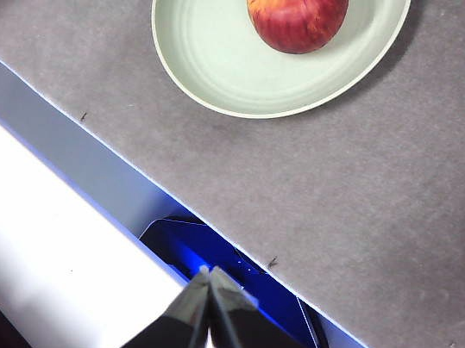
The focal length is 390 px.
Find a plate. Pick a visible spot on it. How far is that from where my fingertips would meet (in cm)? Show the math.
Where the fingertips would meet: at (210, 280), depth: about 13.4 cm
Plate: at (221, 70), depth: about 33.0 cm
Ahead = object depth - fingertip depth = 33.0 - 13.4 = 19.6 cm
Right of the fingertips: about 0.9 cm
Down from the fingertips: about -14.1 cm
Total distance = sqrt(ahead^2 + right^2 + down^2) = sqrt(19.6^2 + 0.9^2 + (-14.1)^2) = 24.2 cm
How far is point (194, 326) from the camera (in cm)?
9.4
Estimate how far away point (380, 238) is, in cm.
27.6
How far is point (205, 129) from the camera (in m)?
0.329
